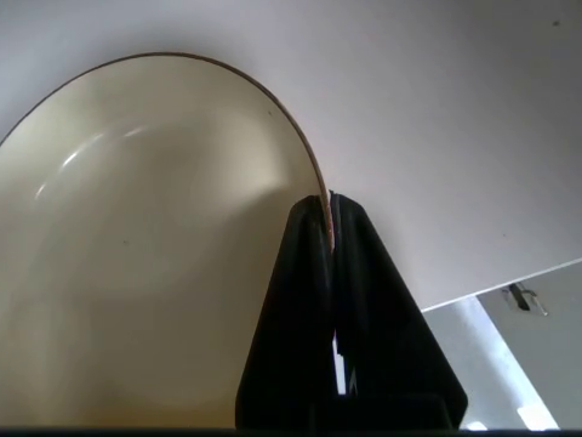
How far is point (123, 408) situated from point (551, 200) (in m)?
0.179

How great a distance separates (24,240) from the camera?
16.8 cm

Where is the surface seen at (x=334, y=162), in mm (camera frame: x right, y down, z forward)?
(18, -24, 168)

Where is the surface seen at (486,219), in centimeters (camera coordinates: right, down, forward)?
(7.6, 0.0, 15.1)

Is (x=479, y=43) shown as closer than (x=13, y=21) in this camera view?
Yes

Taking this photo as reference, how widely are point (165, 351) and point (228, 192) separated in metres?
0.067

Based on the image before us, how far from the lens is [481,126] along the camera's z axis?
6.22 inches

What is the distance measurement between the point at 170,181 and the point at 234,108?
4.1cm

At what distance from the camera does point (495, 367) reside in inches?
20.74

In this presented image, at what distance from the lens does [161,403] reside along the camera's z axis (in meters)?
0.148

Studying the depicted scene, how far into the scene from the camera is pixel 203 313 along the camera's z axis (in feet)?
0.513

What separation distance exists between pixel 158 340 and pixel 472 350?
0.499m

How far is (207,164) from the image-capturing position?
162 mm

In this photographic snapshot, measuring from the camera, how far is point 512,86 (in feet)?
0.518

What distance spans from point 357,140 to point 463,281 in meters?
0.071

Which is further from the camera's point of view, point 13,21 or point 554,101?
point 13,21

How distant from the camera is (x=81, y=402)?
0.151 metres

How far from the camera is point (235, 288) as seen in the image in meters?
0.154

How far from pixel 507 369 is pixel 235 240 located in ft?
1.709

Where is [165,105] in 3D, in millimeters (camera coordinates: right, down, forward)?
(-51, -46, 163)
